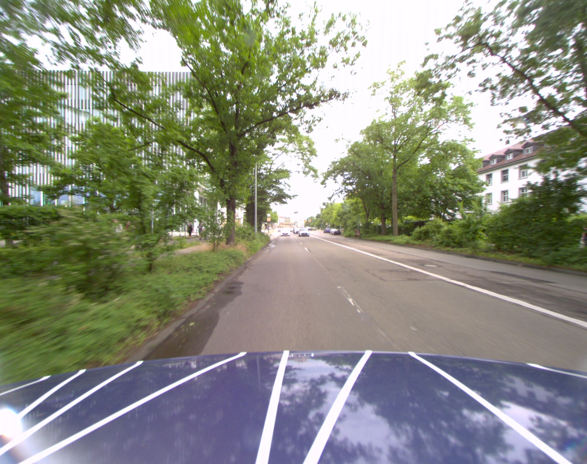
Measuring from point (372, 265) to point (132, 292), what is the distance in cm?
811

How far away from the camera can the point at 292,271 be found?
9.35 m

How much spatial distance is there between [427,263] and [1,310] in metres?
11.6

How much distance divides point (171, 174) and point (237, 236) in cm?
998

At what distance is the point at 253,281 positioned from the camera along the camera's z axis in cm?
767

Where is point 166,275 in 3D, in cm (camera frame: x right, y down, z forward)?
(-317, 107, 600)

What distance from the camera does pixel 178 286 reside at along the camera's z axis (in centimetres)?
504

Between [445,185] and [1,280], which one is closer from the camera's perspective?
[1,280]

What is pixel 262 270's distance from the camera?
9.49m

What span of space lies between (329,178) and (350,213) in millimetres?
15025

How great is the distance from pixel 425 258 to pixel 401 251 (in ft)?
11.5

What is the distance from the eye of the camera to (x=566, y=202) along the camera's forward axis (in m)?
10.5

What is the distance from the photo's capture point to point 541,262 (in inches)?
421

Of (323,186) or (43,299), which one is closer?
(43,299)

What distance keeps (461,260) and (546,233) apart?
11.9 ft

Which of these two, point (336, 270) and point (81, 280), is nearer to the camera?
point (81, 280)

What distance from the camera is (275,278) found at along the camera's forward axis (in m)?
7.98

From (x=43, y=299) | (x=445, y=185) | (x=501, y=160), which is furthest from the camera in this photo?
(x=501, y=160)

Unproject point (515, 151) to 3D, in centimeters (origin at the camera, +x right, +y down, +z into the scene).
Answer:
(3431, -1251, 3871)

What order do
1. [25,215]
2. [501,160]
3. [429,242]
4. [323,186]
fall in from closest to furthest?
[25,215], [429,242], [323,186], [501,160]

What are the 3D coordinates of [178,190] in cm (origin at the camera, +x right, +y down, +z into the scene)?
(-289, -104, 598)

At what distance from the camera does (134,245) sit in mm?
5550

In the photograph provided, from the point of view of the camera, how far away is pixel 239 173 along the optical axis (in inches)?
484
